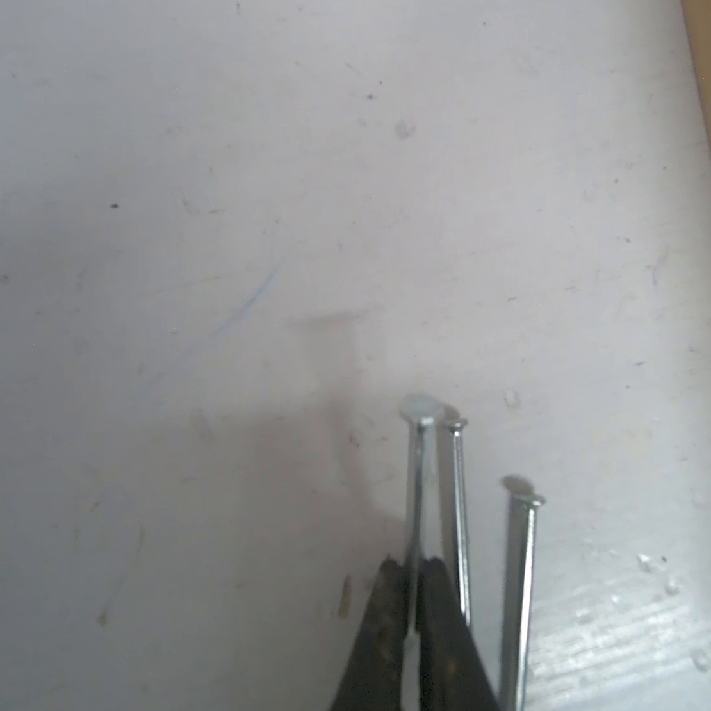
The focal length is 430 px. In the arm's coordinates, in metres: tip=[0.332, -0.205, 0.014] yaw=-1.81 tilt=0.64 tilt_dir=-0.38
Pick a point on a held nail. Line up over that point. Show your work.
Held nail: pixel (416, 479)
Going straight down, the gripper lands at: (408, 574)
Gap right in the image ≈ 0.003 m
Gap up in the image ≈ 0.019 m
Image right, in the arm's axes = (cos(yaw), sin(yaw)) = (cos(-1.81), sin(-1.81)) = (-0.237, -0.972)
Image up, in the arm's axes = (-sin(yaw), cos(yaw)) = (0.972, -0.237)
Move = gap right * image right + gap up * image up = 0.003 * (-0.237, -0.972) + 0.019 * (0.972, -0.237) = (0.018, -0.007) m
New position = tip + move = (0.332, -0.205) + (0.018, -0.007) = (0.350, -0.212) m
Length of the move = sqrt(0.018^2 + (-0.007)^2) = 0.019 m
Lined up before the move (within 0.02 m)? 0.019 < 0.02, so yes
